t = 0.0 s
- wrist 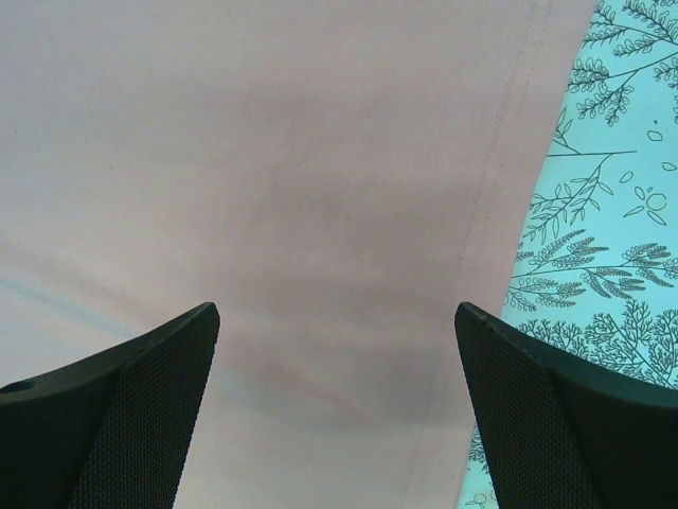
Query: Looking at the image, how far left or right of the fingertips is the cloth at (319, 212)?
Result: 0.9 cm to the left
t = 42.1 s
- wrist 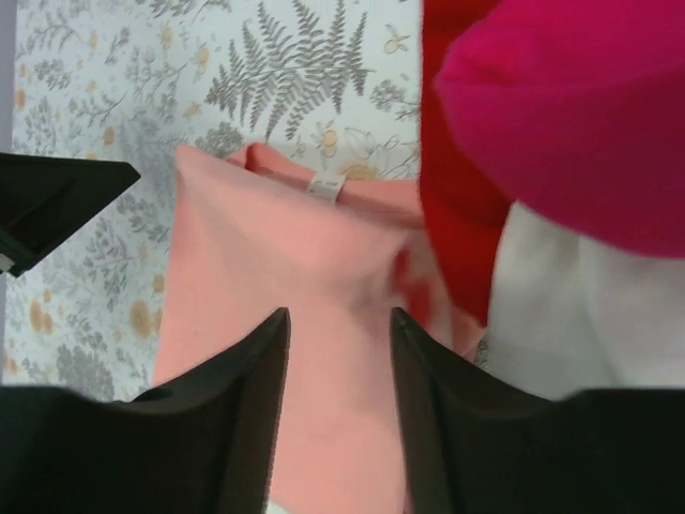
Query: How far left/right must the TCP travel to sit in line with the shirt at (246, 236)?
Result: 6.4 cm to the left
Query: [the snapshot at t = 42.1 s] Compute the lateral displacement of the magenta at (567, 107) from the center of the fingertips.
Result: 4.6 cm to the right
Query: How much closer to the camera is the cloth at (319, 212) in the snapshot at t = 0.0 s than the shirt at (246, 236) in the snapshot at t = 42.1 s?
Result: 8.1 cm
